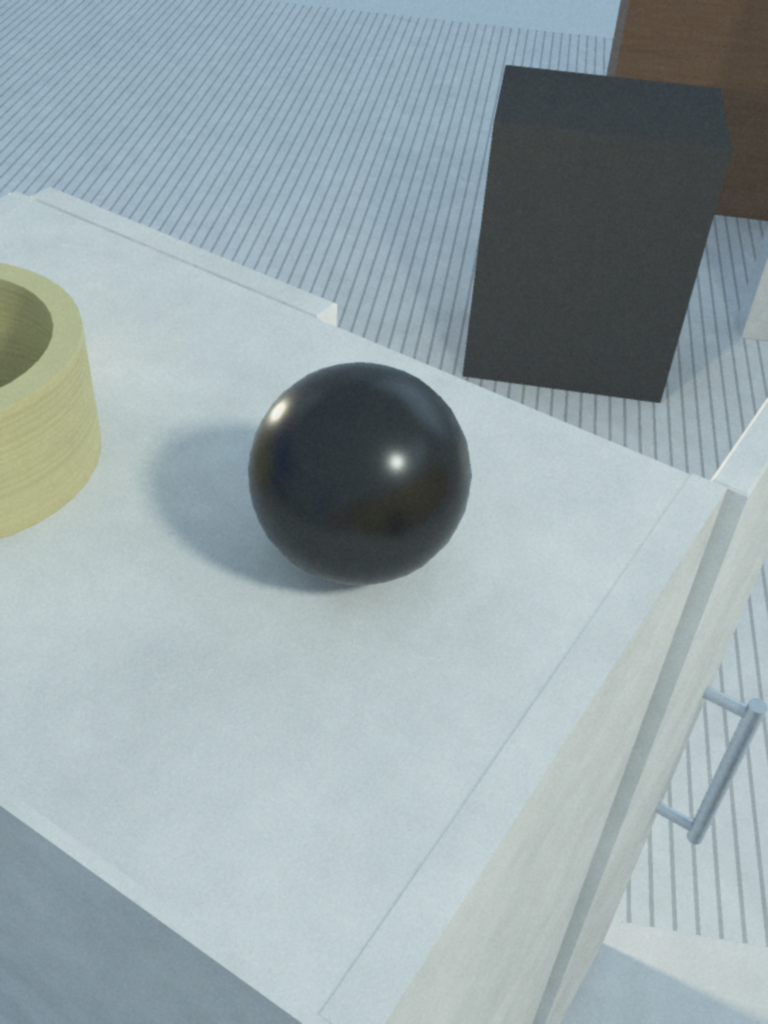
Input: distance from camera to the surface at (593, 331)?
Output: 2.47m
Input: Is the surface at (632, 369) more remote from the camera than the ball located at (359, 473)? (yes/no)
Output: Yes
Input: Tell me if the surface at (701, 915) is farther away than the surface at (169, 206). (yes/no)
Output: No
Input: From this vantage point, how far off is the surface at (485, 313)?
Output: 2.49m
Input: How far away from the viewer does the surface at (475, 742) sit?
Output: 0.29m
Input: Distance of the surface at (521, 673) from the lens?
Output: 0.31m
